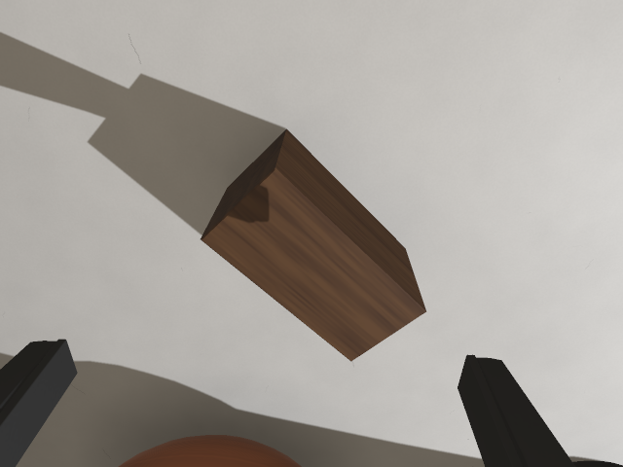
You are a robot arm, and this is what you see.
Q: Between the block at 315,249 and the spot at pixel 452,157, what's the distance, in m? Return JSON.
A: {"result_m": 0.072}
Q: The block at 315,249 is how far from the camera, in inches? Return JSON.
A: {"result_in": 5.4}
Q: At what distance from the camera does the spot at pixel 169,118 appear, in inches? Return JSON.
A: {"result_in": 6.4}
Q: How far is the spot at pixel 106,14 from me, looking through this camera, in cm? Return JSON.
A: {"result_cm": 14.6}
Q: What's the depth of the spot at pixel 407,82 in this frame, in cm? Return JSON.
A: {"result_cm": 15.5}
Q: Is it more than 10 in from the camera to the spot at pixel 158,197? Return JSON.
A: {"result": false}
